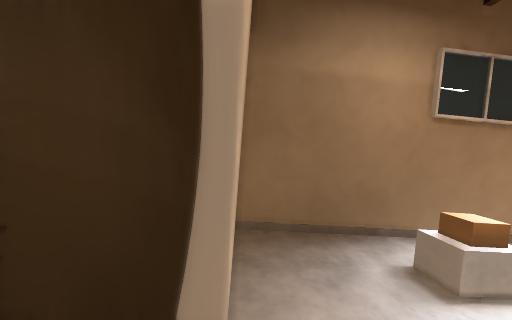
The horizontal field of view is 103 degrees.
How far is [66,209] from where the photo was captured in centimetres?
15.0

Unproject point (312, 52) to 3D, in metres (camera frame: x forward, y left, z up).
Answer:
(2.300, -0.634, 1.207)

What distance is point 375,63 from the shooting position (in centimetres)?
235.8

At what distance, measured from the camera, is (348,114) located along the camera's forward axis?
7.757 ft

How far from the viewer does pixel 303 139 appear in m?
2.34

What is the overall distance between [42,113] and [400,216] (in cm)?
308.5

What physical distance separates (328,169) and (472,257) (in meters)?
1.29

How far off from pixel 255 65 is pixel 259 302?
7.086 feet

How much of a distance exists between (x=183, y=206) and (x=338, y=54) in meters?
2.52

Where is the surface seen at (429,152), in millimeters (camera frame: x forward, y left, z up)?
(2458, -2082, 90)

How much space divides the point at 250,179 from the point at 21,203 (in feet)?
7.25

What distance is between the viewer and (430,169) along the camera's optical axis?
2470mm

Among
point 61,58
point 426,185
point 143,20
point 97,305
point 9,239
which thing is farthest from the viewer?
point 426,185

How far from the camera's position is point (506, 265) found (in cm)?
143.1

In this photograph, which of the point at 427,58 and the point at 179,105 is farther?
the point at 427,58

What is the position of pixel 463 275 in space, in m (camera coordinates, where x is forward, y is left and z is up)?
(1.410, -1.428, -0.795)

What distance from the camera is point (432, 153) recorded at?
8.076 feet

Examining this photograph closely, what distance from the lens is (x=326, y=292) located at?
1355 mm

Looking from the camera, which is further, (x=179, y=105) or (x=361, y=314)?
(x=361, y=314)

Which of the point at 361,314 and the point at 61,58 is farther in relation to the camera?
the point at 361,314

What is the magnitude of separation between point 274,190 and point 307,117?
913 mm

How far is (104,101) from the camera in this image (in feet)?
0.60

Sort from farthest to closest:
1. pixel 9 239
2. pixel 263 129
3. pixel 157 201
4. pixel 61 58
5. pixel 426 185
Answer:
pixel 426 185 → pixel 263 129 → pixel 157 201 → pixel 61 58 → pixel 9 239
